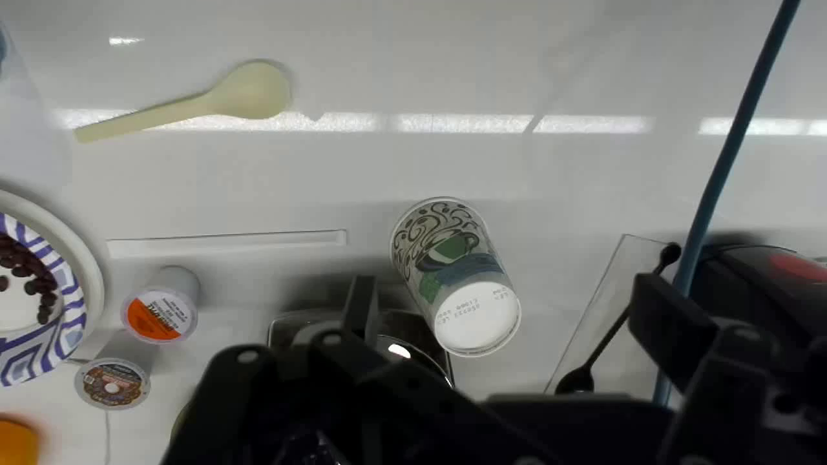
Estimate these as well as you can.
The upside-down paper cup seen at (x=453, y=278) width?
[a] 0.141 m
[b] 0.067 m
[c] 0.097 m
[b] 0.067 m

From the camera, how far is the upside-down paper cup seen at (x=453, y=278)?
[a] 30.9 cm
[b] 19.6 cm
[a] 30.9 cm

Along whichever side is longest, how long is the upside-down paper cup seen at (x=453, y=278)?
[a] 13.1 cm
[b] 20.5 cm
[a] 13.1 cm

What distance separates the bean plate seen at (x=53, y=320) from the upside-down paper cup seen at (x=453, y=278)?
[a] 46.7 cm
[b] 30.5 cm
[b] 30.5 cm

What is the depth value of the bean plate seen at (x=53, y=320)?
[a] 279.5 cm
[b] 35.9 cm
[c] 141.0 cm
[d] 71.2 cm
[b] 35.9 cm

